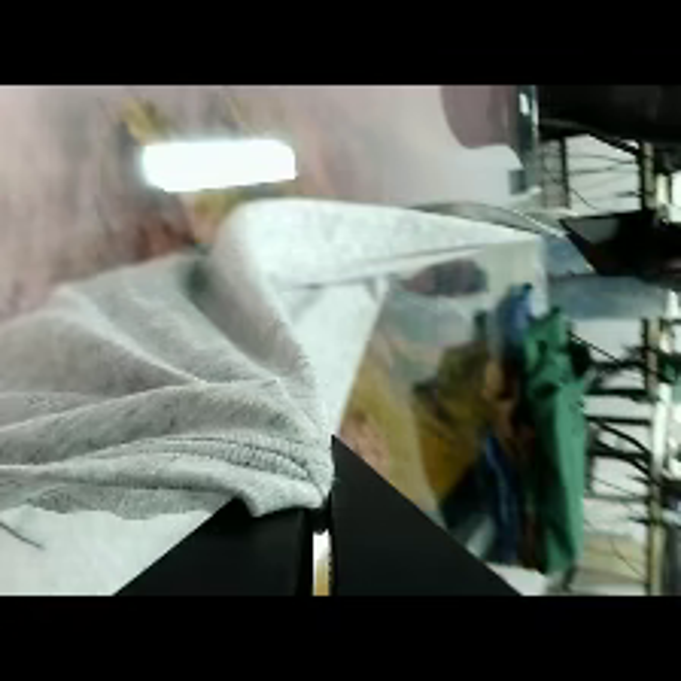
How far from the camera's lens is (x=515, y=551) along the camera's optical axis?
3.325 ft

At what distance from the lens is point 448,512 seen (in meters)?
0.842

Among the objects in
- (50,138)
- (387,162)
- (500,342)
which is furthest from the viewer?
(500,342)

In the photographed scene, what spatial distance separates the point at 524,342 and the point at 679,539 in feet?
7.744

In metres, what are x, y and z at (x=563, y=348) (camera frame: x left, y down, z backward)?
(-0.332, -0.006, -0.984)

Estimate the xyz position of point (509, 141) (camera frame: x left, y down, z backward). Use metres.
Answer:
(-0.269, -0.297, -1.026)

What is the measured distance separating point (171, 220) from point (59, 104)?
0.093m

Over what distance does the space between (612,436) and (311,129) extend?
106.61 inches

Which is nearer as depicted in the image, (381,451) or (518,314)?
(381,451)

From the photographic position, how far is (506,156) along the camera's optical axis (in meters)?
1.011

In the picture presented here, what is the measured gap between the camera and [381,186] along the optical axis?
682 millimetres

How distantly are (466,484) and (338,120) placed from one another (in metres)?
0.479

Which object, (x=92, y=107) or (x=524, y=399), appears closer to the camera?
(x=92, y=107)

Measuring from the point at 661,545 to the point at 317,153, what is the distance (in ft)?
9.270

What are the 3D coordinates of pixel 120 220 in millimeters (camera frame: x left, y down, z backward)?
(108, -72, -400)

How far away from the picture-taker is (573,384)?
3.052 ft

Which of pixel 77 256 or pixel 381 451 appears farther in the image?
pixel 381 451

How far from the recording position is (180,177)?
442 mm

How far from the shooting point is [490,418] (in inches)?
35.89

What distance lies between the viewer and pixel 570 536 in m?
0.971

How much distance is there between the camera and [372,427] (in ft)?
2.253

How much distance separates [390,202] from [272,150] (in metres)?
0.206

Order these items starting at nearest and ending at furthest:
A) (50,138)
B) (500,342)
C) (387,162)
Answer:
(50,138)
(387,162)
(500,342)
